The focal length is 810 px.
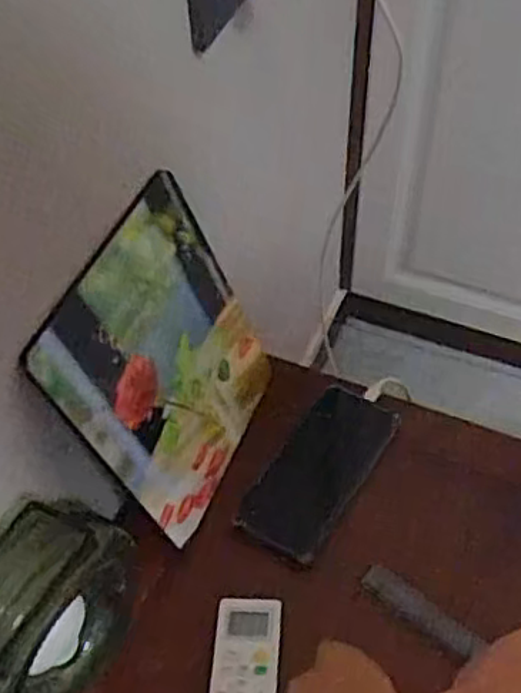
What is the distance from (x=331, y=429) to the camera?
747mm

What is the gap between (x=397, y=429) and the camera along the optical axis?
2.440 feet

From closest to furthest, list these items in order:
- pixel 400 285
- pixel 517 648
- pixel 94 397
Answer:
pixel 517 648, pixel 94 397, pixel 400 285

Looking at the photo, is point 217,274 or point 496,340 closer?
point 217,274

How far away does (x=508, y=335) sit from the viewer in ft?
4.593

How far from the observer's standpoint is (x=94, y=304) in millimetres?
566

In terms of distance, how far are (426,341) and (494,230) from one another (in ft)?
1.208

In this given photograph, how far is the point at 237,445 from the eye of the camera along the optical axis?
0.733 meters

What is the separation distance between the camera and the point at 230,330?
0.714 meters

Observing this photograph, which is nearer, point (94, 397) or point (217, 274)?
point (94, 397)

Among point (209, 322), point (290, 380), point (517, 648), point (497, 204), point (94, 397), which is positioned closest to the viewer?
point (517, 648)

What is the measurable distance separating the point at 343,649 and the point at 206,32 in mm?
500

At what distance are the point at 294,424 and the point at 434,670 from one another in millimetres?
251

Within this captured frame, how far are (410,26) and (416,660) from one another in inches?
24.96

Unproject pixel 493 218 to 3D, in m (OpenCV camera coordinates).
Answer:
(0.353, -0.193, 1.200)

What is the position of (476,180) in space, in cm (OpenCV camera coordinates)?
(31.4, -24.2, 115.8)

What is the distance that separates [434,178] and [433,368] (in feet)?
1.517

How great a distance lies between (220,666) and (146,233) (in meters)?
0.323

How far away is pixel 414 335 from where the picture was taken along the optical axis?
5.078 feet

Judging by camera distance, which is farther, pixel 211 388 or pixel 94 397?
pixel 211 388

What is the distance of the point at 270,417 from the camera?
2.457 feet

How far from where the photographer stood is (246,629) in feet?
2.020

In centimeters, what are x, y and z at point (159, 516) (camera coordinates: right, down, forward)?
(-7.8, 13.4, 64.0)
